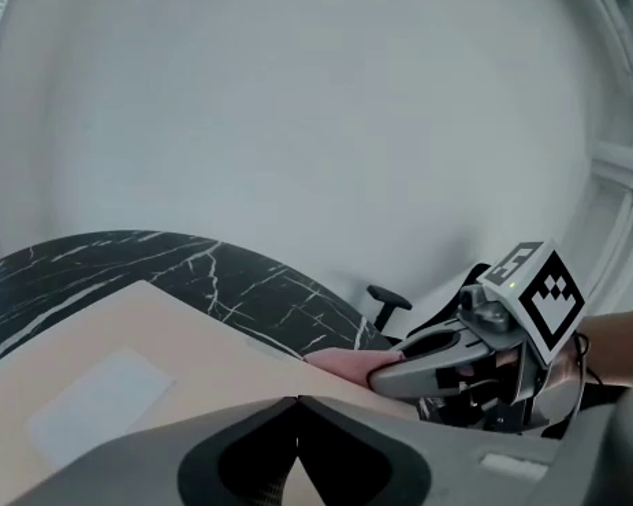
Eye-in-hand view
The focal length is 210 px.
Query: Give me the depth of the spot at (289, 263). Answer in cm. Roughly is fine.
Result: about 76 cm
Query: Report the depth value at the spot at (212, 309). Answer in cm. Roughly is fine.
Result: about 26 cm
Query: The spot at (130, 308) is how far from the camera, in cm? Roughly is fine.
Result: about 14 cm
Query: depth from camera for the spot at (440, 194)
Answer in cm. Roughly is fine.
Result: about 77 cm
